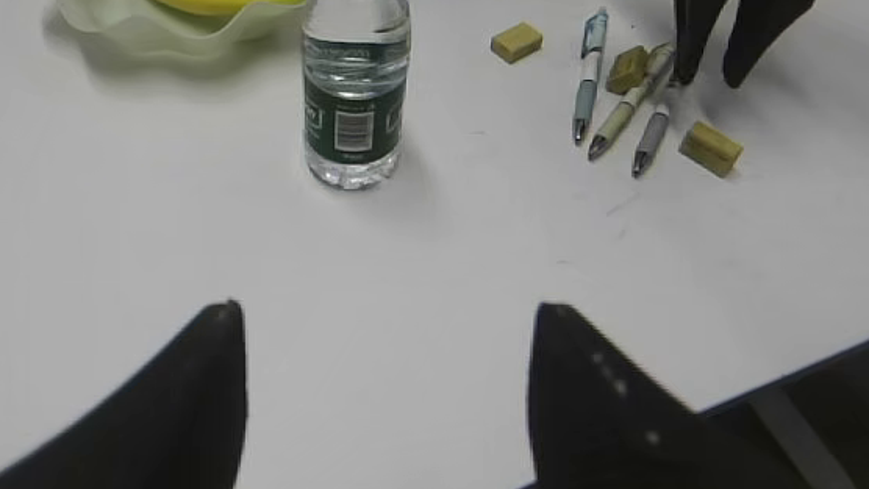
**Question:** What's the range from the camera to the tan eraser at column 516, row 42 in millimeters? Roughly is fine. Tell me briefly.
**Answer:** Roughly 538 millimeters from the viewpoint.

**Question:** How far must the jaws travel forward to reach the level of the white pen at column 621, row 116 in millimeters? Roughly is fine. Tell me briefly.
**Answer:** 371 millimeters along the approach axis.

**Question:** Determine the left-right offset of the tan eraser at column 516, row 42 from the fingertips. [millimeters] Roughly is fine. Tell me briefly.
**Answer:** Probably 97 millimeters to the right.

**Question:** Please say whether the white pen at column 621, row 116 lies to the right of the robot's hand. True or false?
**Answer:** true

